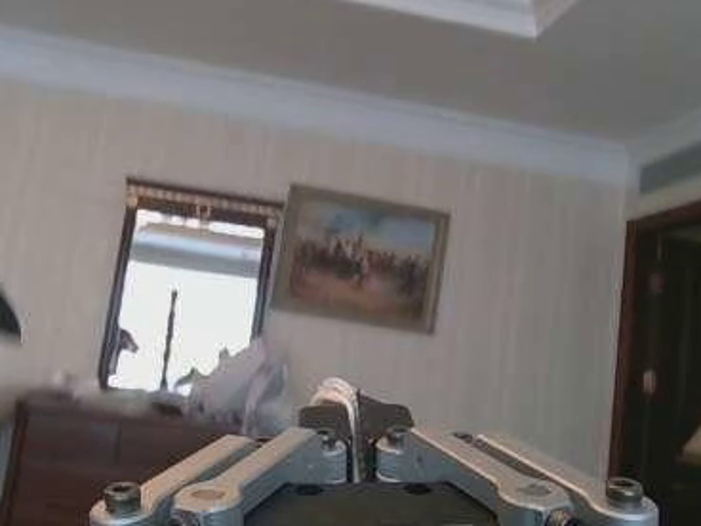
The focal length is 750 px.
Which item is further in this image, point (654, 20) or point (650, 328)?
point (650, 328)

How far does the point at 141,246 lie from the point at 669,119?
252.8 cm

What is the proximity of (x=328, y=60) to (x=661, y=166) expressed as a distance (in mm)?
1714

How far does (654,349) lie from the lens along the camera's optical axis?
3.738 meters

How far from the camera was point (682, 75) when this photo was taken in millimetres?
3107

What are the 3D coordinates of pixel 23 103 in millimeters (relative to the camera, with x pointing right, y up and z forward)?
(-1518, 740, 3387)

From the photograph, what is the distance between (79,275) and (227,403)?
954mm

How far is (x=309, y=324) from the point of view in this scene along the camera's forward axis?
3554mm

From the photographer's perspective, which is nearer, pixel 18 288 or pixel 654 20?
pixel 654 20

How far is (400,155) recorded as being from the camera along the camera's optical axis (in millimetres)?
3754

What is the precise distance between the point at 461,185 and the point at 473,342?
78.0 centimetres

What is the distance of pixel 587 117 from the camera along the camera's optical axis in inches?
144.28

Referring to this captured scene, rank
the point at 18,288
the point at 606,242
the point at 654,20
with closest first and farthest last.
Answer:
the point at 654,20, the point at 18,288, the point at 606,242

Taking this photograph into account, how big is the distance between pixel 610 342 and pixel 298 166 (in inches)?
70.99

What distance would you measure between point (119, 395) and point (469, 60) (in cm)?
200.4

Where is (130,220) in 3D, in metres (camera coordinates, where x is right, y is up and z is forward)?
(-1.010, 0.198, 3.393)

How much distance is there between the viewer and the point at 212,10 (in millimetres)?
2971

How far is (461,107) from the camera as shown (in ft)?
12.209

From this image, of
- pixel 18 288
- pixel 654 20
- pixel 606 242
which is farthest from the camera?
pixel 606 242

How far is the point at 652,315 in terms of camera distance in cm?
377.1

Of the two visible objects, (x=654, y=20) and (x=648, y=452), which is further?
(x=648, y=452)

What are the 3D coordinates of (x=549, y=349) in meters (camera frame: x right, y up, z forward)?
(0.983, -0.428, 3.798)

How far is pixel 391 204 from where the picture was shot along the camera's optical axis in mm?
3710
